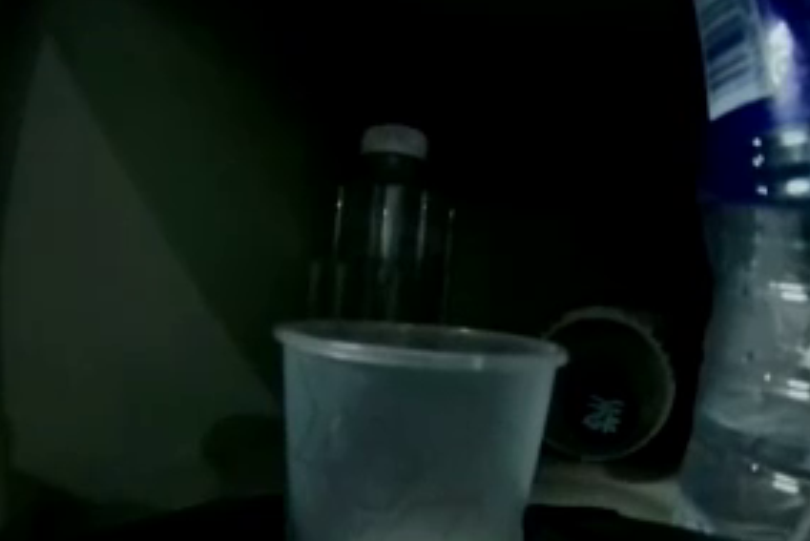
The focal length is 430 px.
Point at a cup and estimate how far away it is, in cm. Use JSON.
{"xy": [407, 479], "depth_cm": 7.1}
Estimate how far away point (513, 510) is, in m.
0.08
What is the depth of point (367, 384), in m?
0.07
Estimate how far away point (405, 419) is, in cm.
7.0
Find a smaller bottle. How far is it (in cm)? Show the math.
Location: (387, 213)
Edge pixels: (332, 219), (449, 227)
Size in the image = √((449 − 332)² + (227 − 219)²) = 117 px
Physical size ≈ 6.8 cm
Depth = focal length × physical size / size in the image = 430 × 6.8 / 117 = 25.0 cm
